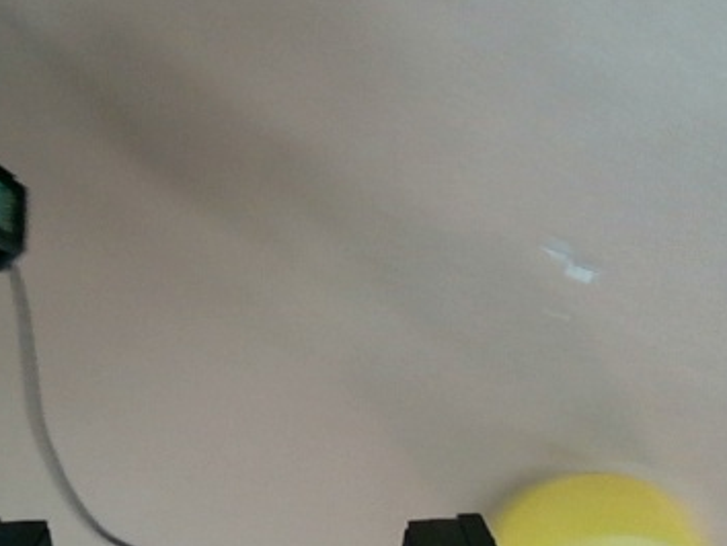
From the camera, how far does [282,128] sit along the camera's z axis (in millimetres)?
362

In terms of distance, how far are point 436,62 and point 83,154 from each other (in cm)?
17.0

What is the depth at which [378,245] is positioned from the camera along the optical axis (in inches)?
15.03

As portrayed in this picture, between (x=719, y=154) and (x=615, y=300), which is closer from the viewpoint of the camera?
(x=719, y=154)

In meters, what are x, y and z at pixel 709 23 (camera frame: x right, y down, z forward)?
(0.141, -0.103, 0.340)

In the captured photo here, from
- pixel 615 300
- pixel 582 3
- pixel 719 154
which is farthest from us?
pixel 615 300

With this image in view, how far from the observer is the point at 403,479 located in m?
0.431

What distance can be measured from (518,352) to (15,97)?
271mm

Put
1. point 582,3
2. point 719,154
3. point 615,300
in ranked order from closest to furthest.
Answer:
point 582,3, point 719,154, point 615,300

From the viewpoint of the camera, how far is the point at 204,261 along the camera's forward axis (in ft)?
1.272

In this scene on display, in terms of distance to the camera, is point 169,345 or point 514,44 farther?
point 169,345

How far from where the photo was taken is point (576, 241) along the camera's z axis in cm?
37.7

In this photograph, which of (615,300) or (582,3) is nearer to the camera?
(582,3)

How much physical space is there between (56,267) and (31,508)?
157mm

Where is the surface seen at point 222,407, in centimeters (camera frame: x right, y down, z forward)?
(-7.5, 7.1, 41.9)

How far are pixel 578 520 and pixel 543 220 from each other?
14.9cm

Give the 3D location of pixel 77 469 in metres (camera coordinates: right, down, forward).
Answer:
(-0.163, 0.111, 0.439)

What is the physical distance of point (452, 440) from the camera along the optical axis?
42.0 cm

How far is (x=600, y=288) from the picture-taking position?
15.18 inches

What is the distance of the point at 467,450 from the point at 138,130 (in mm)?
232

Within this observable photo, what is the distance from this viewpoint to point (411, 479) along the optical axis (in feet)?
1.413

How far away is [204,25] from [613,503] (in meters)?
0.300

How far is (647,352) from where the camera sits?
0.396m
